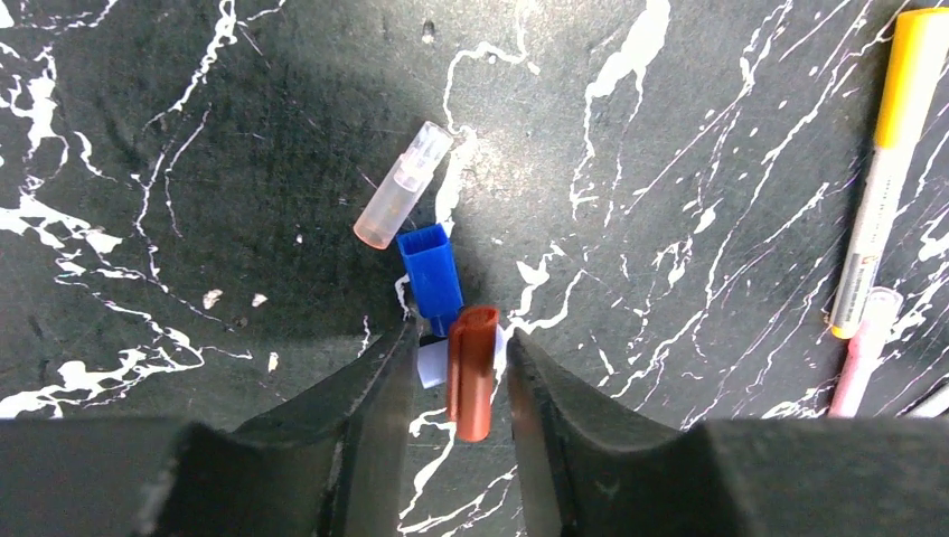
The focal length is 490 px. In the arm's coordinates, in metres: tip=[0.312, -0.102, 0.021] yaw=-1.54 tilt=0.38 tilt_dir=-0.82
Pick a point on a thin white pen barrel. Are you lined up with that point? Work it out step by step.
Thin white pen barrel: pixel (891, 159)
Going straight down, the gripper lands at: (459, 334)
Gap right in the picture ~ 0.146 m
Gap up in the picture ~ 0.041 m
Picture right, in the arm's axes = (cos(yaw), sin(yaw)) = (cos(-1.54), sin(-1.54)) = (0.031, -1.000)
Picture up, in the arm's axes = (-sin(yaw), cos(yaw)) = (1.000, 0.031)
Move = gap right * picture right + gap up * picture up = 0.146 * (0.031, -1.000) + 0.041 * (1.000, 0.031) = (0.046, -0.145) m
Target = tip + move = (0.312, -0.102) + (0.046, -0.145) = (0.358, -0.247) m
Length of the move = sqrt(0.046**2 + (-0.145)**2) = 0.152 m
Lined up (within 0.02 m)? 0.152 >= 0.02, so no
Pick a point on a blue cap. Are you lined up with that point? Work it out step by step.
Blue cap: pixel (426, 256)
Going straight down, the gripper lands at: (459, 334)
Gap right in the picture ~ -0.008 m
Gap up in the picture ~ 0.030 m
Picture right, in the arm's axes = (cos(yaw), sin(yaw)) = (cos(-1.54), sin(-1.54)) = (0.031, -1.000)
Picture up, in the arm's axes = (-sin(yaw), cos(yaw)) = (1.000, 0.031)
Move = gap right * picture right + gap up * picture up = -0.008 * (0.031, -1.000) + 0.030 * (1.000, 0.031) = (0.030, 0.009) m
Target = tip + move = (0.312, -0.102) + (0.030, 0.009) = (0.342, -0.093) m
Length of the move = sqrt(0.030**2 + 0.009**2) = 0.031 m
Lined up (within 0.02 m)? 0.031 >= 0.02, so no
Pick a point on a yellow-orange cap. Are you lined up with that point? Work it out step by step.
Yellow-orange cap: pixel (920, 38)
Going straight down, the gripper lands at: (459, 334)
Gap right in the picture ~ 0.133 m
Gap up in the picture ~ 0.076 m
Picture right, in the arm's axes = (cos(yaw), sin(yaw)) = (cos(-1.54), sin(-1.54)) = (0.031, -1.000)
Picture up, in the arm's axes = (-sin(yaw), cos(yaw)) = (1.000, 0.031)
Move = gap right * picture right + gap up * picture up = 0.133 * (0.031, -1.000) + 0.076 * (1.000, 0.031) = (0.080, -0.131) m
Target = tip + move = (0.312, -0.102) + (0.080, -0.131) = (0.392, -0.233) m
Length of the move = sqrt(0.080**2 + (-0.131)**2) = 0.153 m
Lined up (within 0.02 m)? 0.153 >= 0.02, so no
